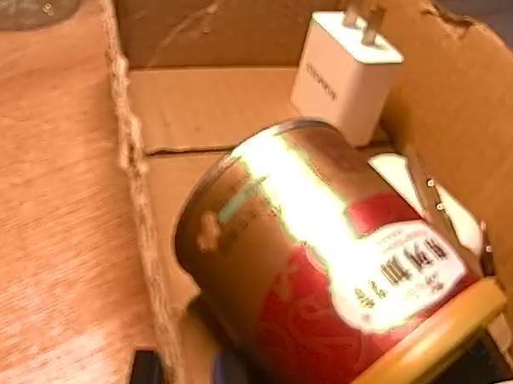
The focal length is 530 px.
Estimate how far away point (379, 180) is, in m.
0.109
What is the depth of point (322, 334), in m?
0.094
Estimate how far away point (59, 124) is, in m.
0.192
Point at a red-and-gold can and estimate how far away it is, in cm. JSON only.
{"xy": [327, 278], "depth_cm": 9.6}
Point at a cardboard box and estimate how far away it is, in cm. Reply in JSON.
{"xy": [205, 14], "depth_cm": 20.3}
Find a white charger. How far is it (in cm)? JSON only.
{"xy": [346, 71], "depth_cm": 16.9}
